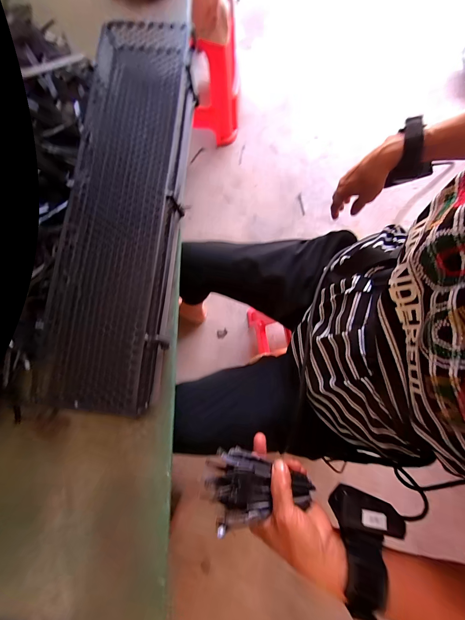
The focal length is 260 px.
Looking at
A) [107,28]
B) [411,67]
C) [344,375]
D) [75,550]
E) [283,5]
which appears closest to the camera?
[344,375]

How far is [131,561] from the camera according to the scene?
0.374m

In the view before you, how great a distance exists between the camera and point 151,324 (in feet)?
1.221

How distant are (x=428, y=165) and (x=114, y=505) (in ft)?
2.332

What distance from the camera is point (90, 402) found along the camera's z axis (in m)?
0.333

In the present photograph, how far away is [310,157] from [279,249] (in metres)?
0.806

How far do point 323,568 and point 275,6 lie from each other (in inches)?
53.13

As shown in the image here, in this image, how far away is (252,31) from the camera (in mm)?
990

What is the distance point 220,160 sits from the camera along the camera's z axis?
1.086 m

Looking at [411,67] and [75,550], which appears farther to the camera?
[411,67]

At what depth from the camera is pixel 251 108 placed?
102.0cm

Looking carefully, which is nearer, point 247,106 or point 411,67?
point 247,106

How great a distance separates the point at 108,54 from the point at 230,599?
1.411 m

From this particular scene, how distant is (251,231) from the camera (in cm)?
107.3

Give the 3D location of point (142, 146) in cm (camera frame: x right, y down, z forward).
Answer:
(-13.6, -24.7, 40.0)

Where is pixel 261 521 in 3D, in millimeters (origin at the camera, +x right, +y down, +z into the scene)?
(31, 223, 279)

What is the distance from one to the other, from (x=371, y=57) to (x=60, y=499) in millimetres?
1662

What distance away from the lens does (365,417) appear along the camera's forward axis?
1.106 feet

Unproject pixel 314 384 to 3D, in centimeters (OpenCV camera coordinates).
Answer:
(11.6, 10.5, 37.5)

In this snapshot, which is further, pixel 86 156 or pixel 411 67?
pixel 411 67

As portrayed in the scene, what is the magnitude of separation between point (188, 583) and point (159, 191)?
44.32 inches

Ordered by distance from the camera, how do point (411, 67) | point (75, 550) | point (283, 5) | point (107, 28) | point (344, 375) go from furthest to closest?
point (411, 67), point (283, 5), point (107, 28), point (75, 550), point (344, 375)

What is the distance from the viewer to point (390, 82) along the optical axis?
46.88 inches
